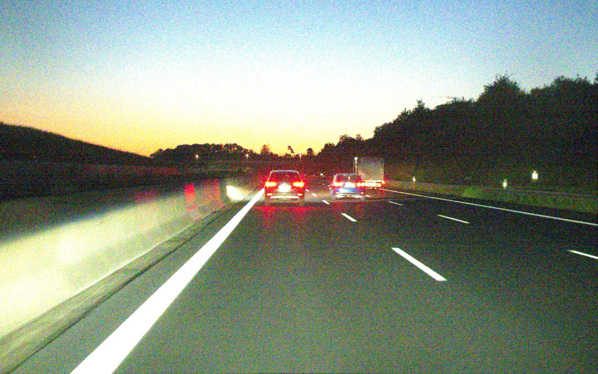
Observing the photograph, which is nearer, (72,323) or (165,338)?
(165,338)

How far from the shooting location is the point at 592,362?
8761 mm

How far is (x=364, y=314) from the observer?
37.7 ft

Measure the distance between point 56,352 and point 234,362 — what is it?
1.53 metres

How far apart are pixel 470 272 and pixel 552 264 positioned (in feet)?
7.19

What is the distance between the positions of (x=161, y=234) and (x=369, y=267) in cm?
567

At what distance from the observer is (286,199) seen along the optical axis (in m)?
44.7

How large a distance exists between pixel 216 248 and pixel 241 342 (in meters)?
10.9

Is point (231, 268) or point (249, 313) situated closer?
point (249, 313)

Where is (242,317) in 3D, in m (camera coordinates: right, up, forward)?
(-0.57, -1.39, 11.13)

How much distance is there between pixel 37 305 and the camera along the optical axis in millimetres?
10809

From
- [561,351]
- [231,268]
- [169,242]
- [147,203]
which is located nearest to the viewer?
[561,351]

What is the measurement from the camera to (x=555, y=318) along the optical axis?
37.1 feet

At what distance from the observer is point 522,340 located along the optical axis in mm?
9818

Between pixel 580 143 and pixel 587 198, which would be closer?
pixel 587 198

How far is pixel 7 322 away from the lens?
31.6ft

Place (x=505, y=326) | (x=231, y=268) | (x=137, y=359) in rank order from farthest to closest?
(x=231, y=268) → (x=505, y=326) → (x=137, y=359)

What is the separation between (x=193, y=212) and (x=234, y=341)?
19950 mm

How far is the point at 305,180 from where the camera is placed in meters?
44.5

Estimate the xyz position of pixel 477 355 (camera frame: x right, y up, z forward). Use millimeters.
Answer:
(1543, -1456, 9094)

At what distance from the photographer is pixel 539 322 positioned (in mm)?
10909

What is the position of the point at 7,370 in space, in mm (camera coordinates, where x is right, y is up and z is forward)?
(-2276, -1458, 8380)

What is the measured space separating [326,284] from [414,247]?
739cm
